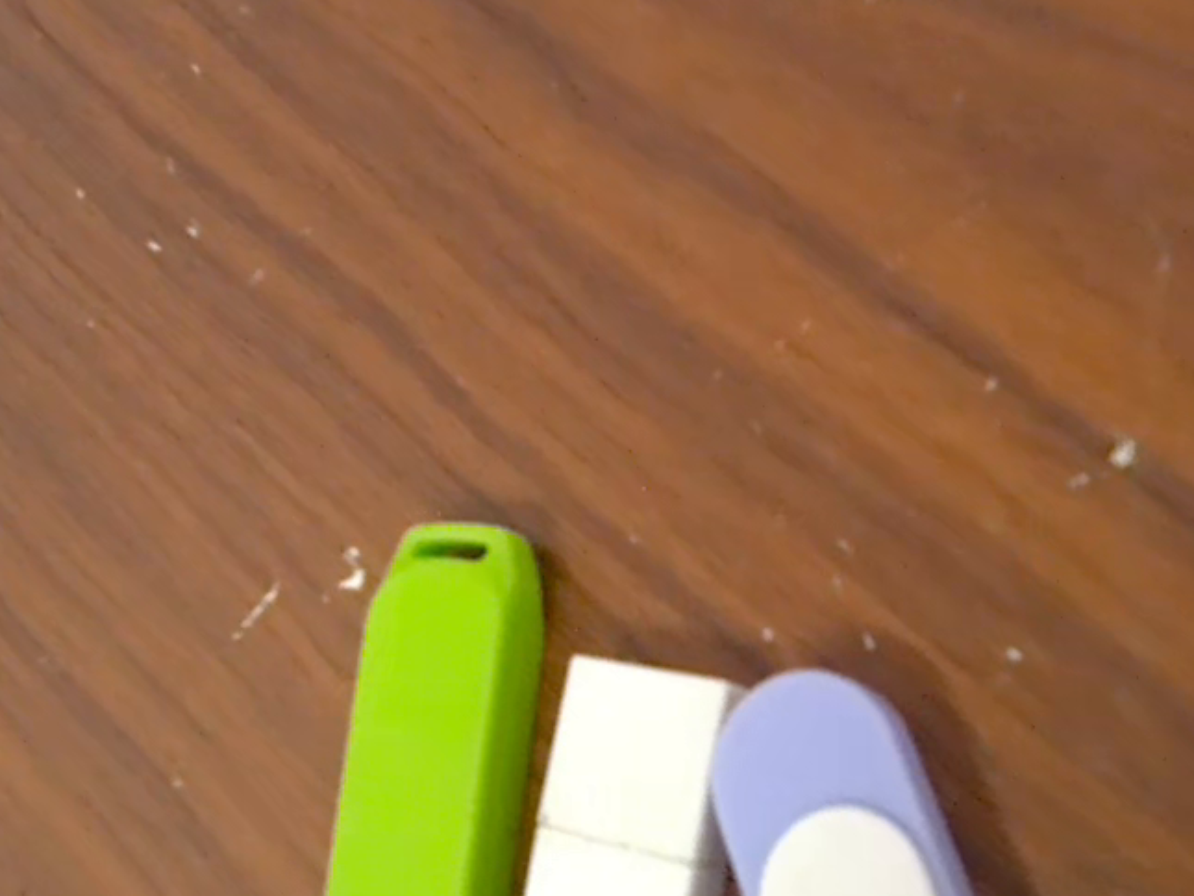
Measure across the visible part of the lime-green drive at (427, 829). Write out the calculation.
Physical size: about 2.0 cm
Edges: (336, 818), (518, 841)
Size in the image = sqrt((518 - 336)^2 + (841 - 818)^2) = 183 px
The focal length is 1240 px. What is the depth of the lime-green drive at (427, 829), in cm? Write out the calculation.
Distance from the camera = focal length * physical size / size in the image = 1240 * 2.0 / 183 = 13.6 cm
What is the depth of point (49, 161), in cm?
19.1
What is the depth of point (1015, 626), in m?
0.108
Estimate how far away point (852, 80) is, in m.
0.125
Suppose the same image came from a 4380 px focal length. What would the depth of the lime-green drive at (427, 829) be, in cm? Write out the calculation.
Distance from the camera = focal length * physical size / size in the image = 4380 * 2.0 / 183 = 47.9 cm
